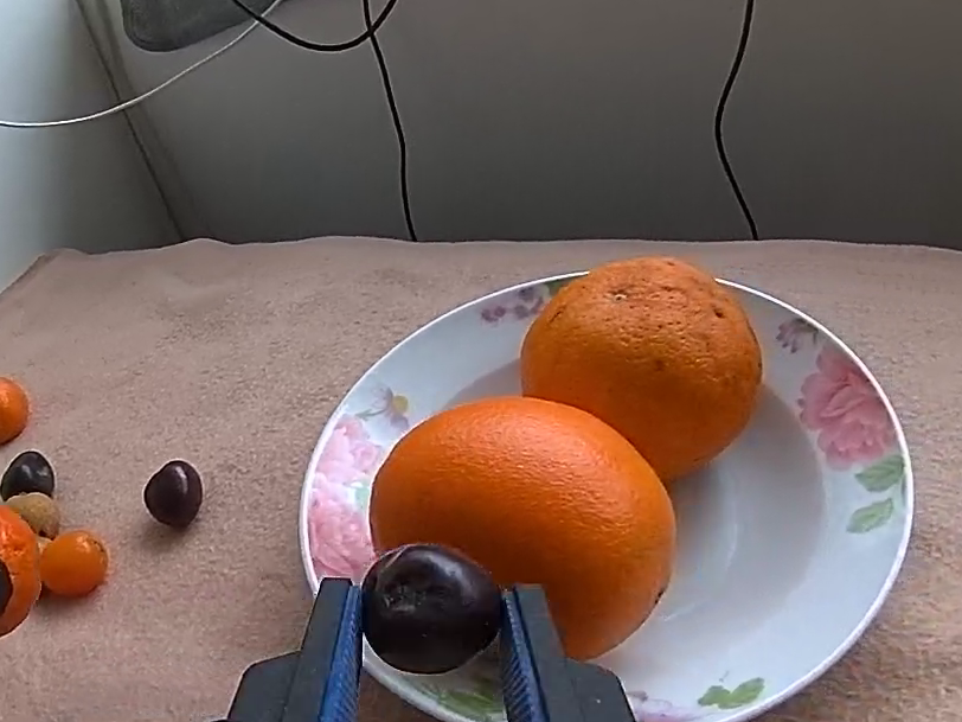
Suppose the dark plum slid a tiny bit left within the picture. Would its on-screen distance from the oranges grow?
yes
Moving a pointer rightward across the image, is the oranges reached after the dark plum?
yes
